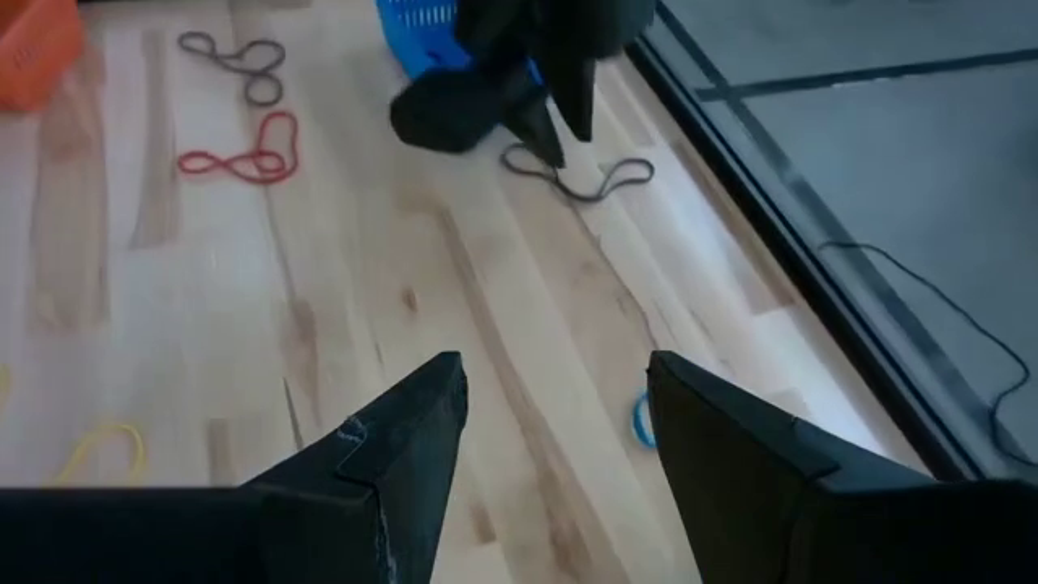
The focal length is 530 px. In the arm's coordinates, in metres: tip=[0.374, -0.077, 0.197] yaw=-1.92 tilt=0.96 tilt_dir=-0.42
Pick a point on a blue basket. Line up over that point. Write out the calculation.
Blue basket: pixel (409, 41)
Spot straight below the gripper: (494, 540)
Gap right in the image ≈ -0.083 m
Gap up in the image ≈ 0.349 m
Image right, in the arm's axes = (cos(yaw), sin(yaw)) = (cos(-1.92), sin(-1.92)) = (-0.342, -0.940)
Image up, in the arm's axes = (-sin(yaw), cos(yaw)) = (0.940, -0.342)
Move = gap right × image right + gap up × image up = -0.083 × (-0.342, -0.940) + 0.349 × (0.940, -0.342) = (0.356, -0.041) m
Goal = tip + move = (0.374, -0.077) + (0.356, -0.041) = (0.730, -0.118) m
Distance to move = √(0.356² + (-0.041)²) = 0.358 m
Lined up before the move (within 0.02 m)? 0.358 ≥ 0.02, so no
